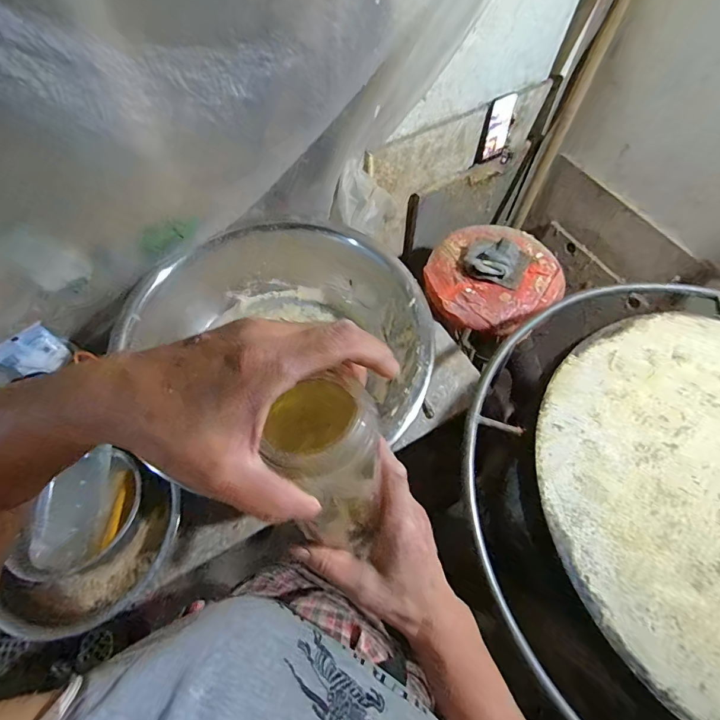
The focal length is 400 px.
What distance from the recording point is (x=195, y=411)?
0.570ft

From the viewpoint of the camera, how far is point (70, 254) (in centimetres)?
78.2

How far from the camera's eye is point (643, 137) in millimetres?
996

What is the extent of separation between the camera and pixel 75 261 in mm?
789

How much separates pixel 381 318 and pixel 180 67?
57.0 centimetres

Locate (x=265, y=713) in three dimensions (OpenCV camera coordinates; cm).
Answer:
(-5.5, 20.6, 23.0)

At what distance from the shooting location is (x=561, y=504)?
0.580 meters

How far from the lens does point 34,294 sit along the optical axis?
79.3 cm

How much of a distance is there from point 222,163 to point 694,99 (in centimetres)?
100.7

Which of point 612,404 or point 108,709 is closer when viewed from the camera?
point 108,709

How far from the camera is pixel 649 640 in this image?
0.510 meters

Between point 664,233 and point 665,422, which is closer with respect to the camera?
point 665,422

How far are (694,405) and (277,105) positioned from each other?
85.9 cm

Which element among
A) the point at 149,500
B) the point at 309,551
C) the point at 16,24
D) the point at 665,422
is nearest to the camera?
the point at 309,551

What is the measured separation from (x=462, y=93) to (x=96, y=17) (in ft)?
2.421

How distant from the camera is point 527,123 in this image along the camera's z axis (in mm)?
1087

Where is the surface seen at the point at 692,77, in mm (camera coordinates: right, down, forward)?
(700, -596, 869)

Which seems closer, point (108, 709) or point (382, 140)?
point (108, 709)

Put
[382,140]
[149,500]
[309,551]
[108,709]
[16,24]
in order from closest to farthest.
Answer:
[108,709], [309,551], [16,24], [149,500], [382,140]

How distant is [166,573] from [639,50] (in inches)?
58.54

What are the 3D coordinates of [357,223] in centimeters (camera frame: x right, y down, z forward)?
(-0.6, -31.7, 92.7)

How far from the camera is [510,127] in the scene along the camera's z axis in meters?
1.059

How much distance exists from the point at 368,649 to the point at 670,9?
1283 millimetres
